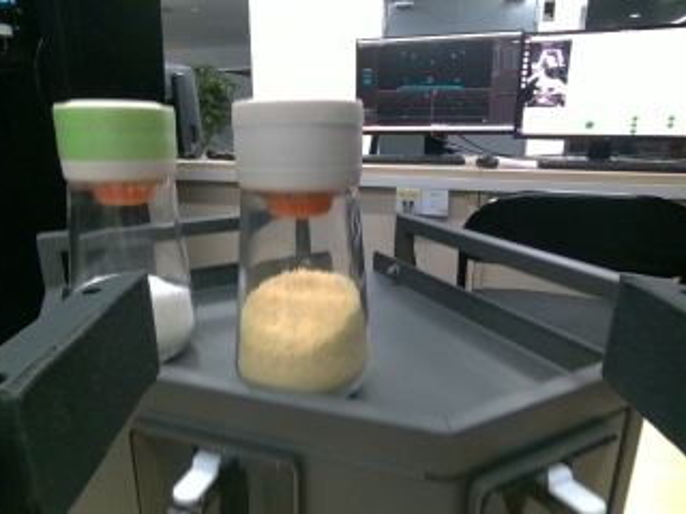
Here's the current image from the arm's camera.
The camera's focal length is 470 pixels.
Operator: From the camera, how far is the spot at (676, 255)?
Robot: 87.7 cm.
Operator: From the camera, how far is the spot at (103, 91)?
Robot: 141.8 cm.
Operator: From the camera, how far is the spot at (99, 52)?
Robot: 138.9 cm.
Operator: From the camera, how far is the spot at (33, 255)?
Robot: 144.7 cm.
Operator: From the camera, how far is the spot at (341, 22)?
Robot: 379.5 cm.
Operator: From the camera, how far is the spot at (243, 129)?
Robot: 21.0 cm.
